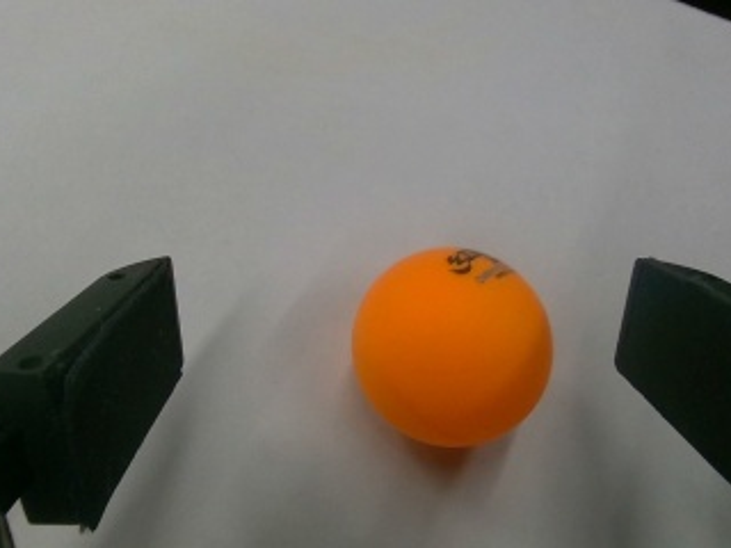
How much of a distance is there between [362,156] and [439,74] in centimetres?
4.9

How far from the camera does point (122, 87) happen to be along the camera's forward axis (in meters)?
0.15

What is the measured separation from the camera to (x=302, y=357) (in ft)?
0.38

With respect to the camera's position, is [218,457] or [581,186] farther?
[581,186]

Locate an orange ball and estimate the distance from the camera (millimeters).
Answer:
(455, 343), 88 millimeters

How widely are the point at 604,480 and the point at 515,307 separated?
55 mm

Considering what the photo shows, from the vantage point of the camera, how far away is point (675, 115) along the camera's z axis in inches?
7.09

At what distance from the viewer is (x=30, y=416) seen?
59 mm

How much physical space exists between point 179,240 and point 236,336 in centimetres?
3.1

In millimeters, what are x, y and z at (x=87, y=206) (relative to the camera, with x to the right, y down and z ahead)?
(-74, -18, 128)

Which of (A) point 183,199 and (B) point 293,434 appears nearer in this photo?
(B) point 293,434

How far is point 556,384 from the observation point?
0.406ft

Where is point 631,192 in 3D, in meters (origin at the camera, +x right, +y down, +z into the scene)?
(0.084, -0.026, 0.159)

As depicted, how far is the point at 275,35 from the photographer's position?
0.562 feet

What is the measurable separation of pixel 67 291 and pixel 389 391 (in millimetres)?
82

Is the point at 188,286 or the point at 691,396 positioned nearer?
the point at 691,396

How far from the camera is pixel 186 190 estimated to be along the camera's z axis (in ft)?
0.44

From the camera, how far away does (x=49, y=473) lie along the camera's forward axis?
61 mm
